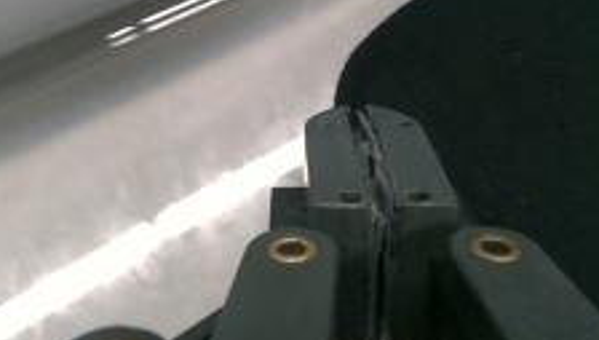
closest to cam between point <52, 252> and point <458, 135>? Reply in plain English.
That would be point <52, 252>.

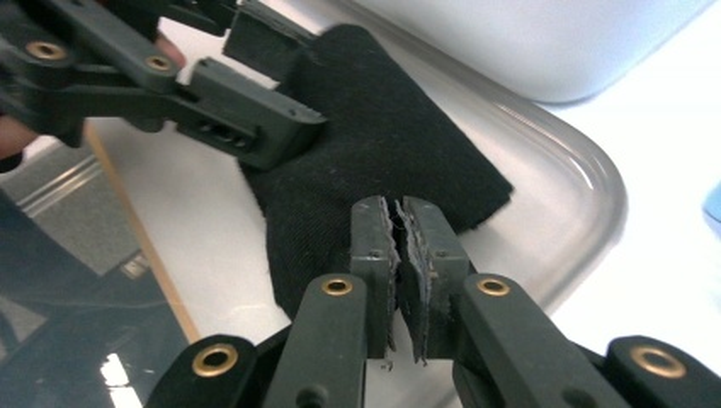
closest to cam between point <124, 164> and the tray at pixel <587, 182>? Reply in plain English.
That would be the tray at pixel <587, 182>.

